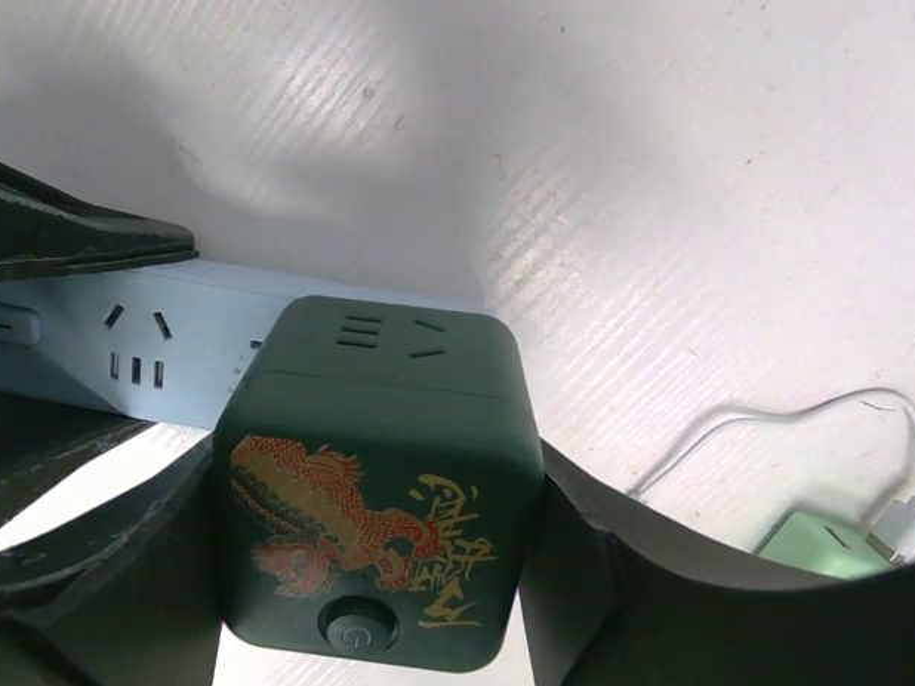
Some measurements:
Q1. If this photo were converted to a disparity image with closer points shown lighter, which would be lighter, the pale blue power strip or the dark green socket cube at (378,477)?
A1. the dark green socket cube

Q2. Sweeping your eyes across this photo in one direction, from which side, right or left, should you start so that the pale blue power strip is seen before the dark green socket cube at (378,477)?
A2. left

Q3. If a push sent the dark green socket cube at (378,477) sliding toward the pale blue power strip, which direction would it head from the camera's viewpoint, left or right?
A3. left

